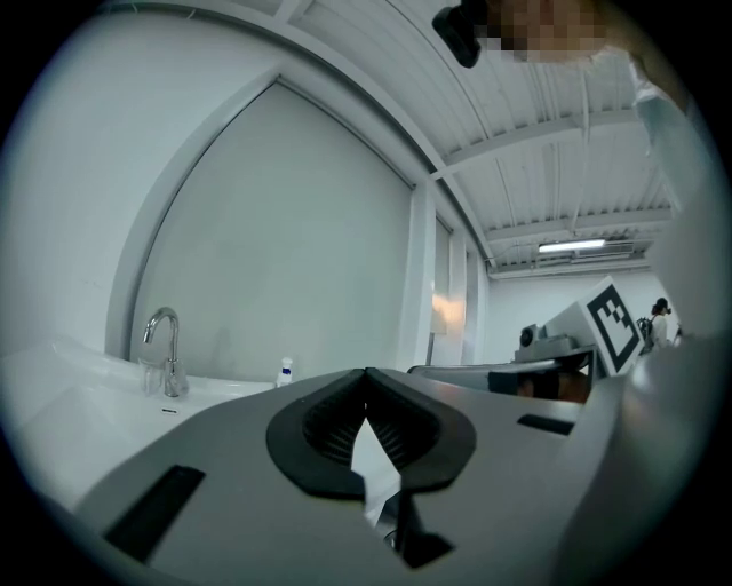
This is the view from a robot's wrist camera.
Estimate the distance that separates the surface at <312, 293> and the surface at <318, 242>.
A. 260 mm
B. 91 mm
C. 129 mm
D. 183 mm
A. 260 mm

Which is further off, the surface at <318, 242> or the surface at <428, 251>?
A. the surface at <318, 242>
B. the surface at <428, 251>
B. the surface at <428, 251>

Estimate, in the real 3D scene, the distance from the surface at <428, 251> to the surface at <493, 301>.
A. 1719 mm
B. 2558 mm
B. 2558 mm

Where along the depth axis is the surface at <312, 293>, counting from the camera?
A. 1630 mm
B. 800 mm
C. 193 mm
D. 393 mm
B. 800 mm

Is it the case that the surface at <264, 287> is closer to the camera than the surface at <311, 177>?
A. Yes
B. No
A. Yes

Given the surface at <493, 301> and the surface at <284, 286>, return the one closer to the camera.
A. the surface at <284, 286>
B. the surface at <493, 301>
A. the surface at <284, 286>

